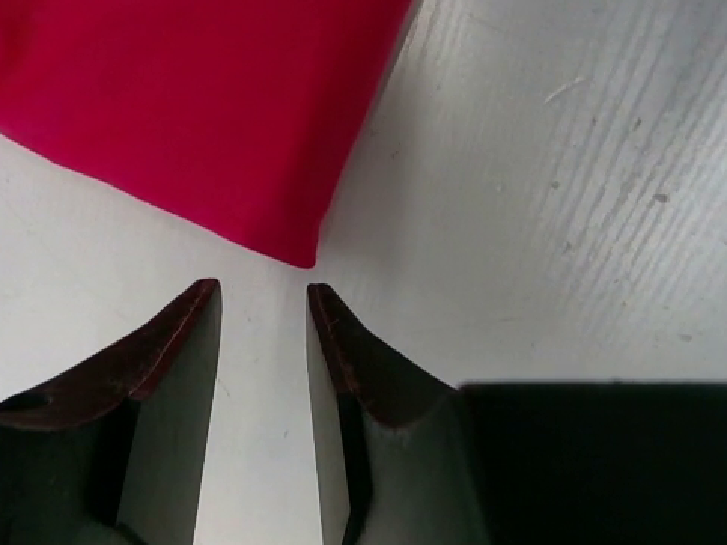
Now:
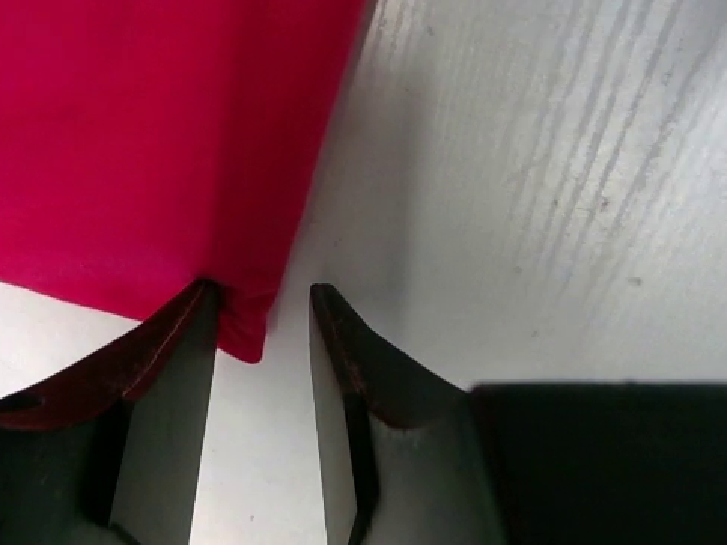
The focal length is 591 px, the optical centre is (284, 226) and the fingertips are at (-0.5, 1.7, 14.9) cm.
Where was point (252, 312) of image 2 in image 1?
[306, 223]
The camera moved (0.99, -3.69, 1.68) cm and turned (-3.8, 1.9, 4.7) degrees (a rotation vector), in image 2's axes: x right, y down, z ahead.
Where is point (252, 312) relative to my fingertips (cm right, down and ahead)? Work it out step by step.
Match in image 1: (306, 223)
Lens distortion: small
Corrected for the turn = (306, 223) rotated by (3.8, -1.9, -4.7) degrees = (285, 183)
Parallax in y = 183 - 312 = -129 px
Pixels from centre = 183 - 226 = -43 px
Depth = (focal length * move down - pixels from centre * move ahead) / parallax = (591 * (-3.69) - (-43) * 1.68) / (-129) = (-2180.79 - (-72.24)) / (-129) = -2108.55 / (-129) = 16.3 cm
Right of the camera = (x - centre x) * depth / focal length = (252 - 284) * 16.3 / 591 = -0.9 cm
Down from the camera = (y - centre y) * depth / focal length = (312 - 226) * 16.3 / 591 = 2.4 cm
Offset = (right, down, depth) - fingertips = (-0.9, 2.4, 16.3) - (-0.5, 1.7, 14.9) = (-0.4, 0.7, 1.4) cm
If I closed now, would that point be between the fingertips? maybe
